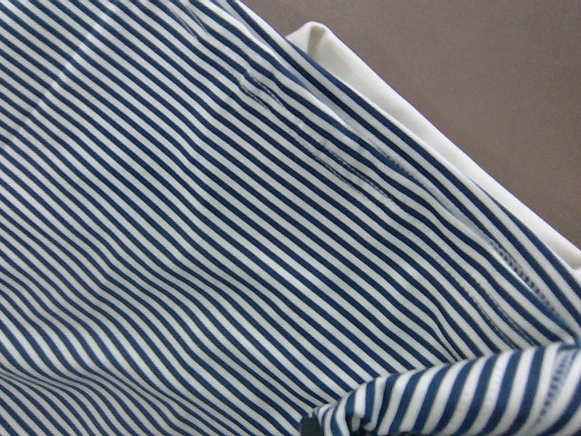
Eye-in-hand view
Prompt: How far does the camera sit from the point at (561, 216)?
Response: About 18.6 cm.

Prompt: How far is the collar at (436, 146) to the point at (561, 216)?
Response: About 6.3 cm.

Prompt: i need the depth for the collar at (436, 146)
Response: About 18.8 cm.

Prompt: how far away is the point at (26, 288) from the camera in this shot
Response: About 21.7 cm.

Prompt: Tell me the distance between the camera and the point at (337, 281).
Response: About 20.2 cm.

Prompt: How far off is the point at (337, 281) from the point at (38, 32)?
Response: About 20.2 cm.

Prompt: distance between the point at (367, 161) and the point at (115, 389)?
Response: About 17.0 cm.

Prompt: How far does the camera sit from the point at (115, 389)?
Response: About 21.4 cm.

